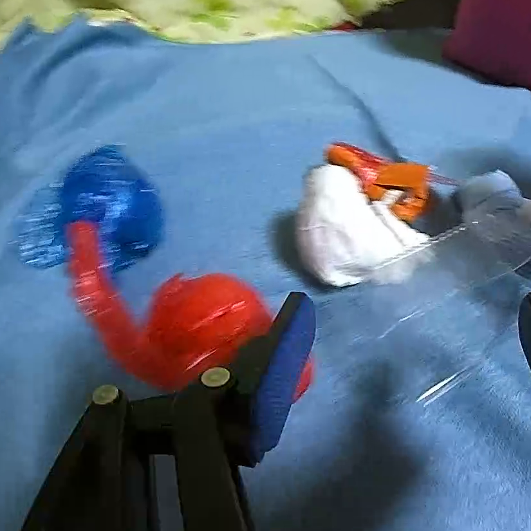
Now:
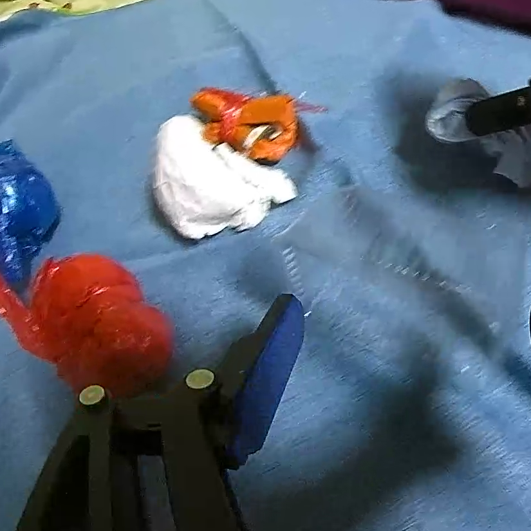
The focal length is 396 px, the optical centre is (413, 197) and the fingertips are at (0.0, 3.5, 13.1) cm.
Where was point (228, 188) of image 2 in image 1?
[382, 244]
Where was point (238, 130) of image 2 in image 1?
[375, 190]
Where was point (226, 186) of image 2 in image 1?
[379, 242]
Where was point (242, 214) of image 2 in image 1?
[385, 269]
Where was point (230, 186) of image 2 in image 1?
[383, 242]
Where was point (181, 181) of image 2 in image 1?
[338, 228]
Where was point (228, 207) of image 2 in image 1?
[377, 261]
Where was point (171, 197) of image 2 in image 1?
[323, 242]
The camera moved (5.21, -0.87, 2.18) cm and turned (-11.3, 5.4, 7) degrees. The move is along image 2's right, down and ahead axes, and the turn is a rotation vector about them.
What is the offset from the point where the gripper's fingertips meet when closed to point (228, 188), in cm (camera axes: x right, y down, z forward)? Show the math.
Match in image 1: (382, 244)
Lens distortion: too large to triangulate
Depth ≈ 16.9 cm
Right of the camera ≈ -8.5 cm
Down from the camera ≈ -0.4 cm
Offset = (right, down, depth) − fingertips = (-8.5, -0.4, 16.9) − (0.0, 3.5, 13.1) = (-8.5, -3.9, 3.8) cm
Between the fingers? no
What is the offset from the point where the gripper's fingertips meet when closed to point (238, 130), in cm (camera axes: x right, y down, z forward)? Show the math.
Match in image 1: (375, 190)
Lens distortion: too large to triangulate
Depth ≈ 20.9 cm
Right of the camera ≈ -10.0 cm
Down from the camera ≈ -3.8 cm
Offset = (right, down, depth) − fingertips = (-10.0, -3.8, 20.9) − (0.0, 3.5, 13.1) = (-10.0, -7.3, 7.8) cm
Between the fingers? no
